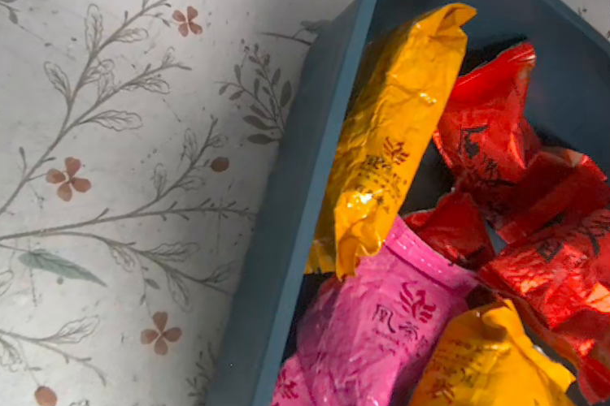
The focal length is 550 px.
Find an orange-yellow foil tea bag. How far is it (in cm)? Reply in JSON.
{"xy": [413, 61], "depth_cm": 19.6}
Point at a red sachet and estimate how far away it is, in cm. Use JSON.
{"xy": [598, 278], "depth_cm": 19.6}
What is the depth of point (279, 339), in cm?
14.9
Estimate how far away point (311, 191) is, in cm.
16.3
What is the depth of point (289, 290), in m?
0.15
